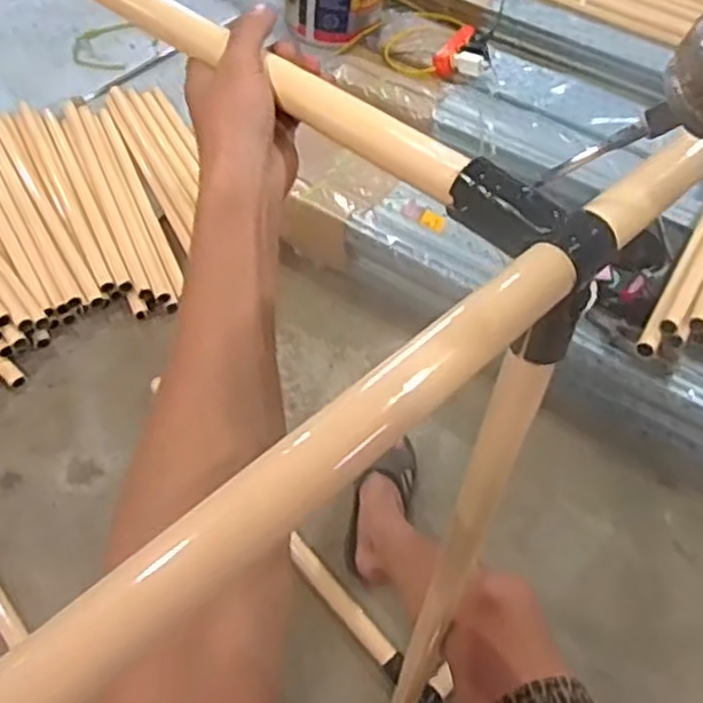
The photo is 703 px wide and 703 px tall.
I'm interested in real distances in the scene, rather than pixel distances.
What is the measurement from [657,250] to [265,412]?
1.168 meters

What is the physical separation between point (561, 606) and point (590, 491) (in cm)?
19.3

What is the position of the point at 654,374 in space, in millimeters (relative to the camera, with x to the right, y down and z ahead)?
(473, 33, 1209)

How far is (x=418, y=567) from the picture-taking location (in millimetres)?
1011

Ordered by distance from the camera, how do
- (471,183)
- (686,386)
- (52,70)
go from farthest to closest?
1. (52,70)
2. (686,386)
3. (471,183)

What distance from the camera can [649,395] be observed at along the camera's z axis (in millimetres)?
1211

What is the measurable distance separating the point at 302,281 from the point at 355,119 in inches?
41.38

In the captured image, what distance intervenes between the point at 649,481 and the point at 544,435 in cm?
20.0

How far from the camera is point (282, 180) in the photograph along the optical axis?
0.435 m

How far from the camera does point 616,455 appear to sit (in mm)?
1297

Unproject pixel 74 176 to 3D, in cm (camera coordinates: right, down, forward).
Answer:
(-55.9, -35.4, 149.9)

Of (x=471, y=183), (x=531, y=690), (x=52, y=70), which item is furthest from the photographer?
(x=52, y=70)

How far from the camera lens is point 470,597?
691 mm

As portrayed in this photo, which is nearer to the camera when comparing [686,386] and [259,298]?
[259,298]

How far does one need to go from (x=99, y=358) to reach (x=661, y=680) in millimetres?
990

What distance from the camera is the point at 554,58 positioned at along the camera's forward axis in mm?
1973

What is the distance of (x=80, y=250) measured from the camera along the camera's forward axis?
1384 mm

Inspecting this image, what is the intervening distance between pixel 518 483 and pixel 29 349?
818 mm

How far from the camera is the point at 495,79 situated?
68.78 inches

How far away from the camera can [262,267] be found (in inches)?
16.05

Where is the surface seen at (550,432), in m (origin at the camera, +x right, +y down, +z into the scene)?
(0.320, 0.126, 1.256)

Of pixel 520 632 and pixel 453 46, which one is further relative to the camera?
pixel 453 46

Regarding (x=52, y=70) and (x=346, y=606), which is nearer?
(x=346, y=606)
